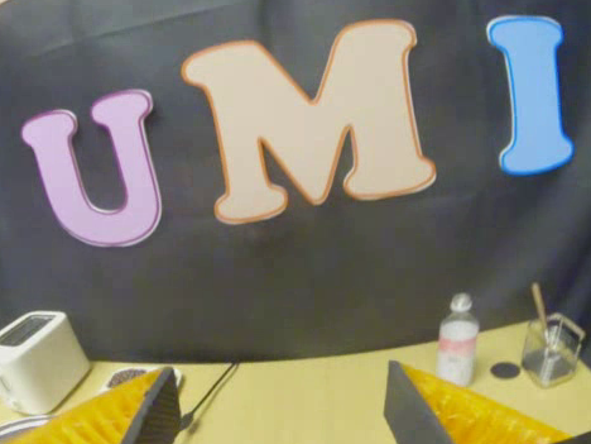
real distance point (297, 209) to point (183, 254) ... 22.3 cm
range to point (565, 120) ... 56.3 cm
closer to viewer point (509, 359) vs point (533, 383) ... Point (533, 383)
estimated depth of point (22, 345) ... 58.8 cm
